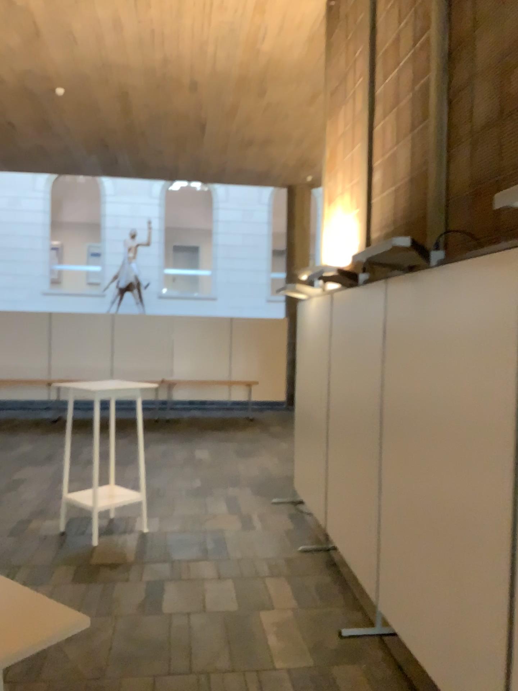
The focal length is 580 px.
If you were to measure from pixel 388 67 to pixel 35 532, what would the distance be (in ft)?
13.7

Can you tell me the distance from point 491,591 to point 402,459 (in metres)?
0.88

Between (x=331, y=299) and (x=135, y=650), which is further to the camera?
(x=331, y=299)

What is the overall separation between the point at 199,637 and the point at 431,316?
6.67ft

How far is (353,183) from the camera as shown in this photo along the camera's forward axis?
464 centimetres

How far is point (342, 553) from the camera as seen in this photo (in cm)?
393

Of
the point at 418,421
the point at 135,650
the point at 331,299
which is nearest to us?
the point at 418,421

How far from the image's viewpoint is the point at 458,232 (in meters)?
2.88

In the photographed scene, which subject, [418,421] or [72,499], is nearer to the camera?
[418,421]

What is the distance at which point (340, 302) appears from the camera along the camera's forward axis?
406 cm

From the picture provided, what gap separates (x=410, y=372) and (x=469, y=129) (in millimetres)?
1204

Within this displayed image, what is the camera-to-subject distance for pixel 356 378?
11.9 ft

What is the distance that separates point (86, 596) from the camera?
11.5ft

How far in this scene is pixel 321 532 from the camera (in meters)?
4.53

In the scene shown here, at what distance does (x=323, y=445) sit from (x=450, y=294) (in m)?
2.23

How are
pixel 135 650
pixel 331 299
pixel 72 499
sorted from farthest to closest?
pixel 72 499 > pixel 331 299 > pixel 135 650

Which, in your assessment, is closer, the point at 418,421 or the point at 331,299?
the point at 418,421

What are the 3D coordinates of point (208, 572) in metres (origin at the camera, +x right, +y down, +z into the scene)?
(-0.33, 1.55, 3.83)

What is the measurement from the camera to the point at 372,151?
413 cm

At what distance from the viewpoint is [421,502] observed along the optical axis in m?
2.63

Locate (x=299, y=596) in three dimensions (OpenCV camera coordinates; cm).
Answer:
(25, 157, 352)

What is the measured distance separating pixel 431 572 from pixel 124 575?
6.99 ft

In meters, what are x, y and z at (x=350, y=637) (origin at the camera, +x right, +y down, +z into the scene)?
(0.49, 1.58, 3.07)
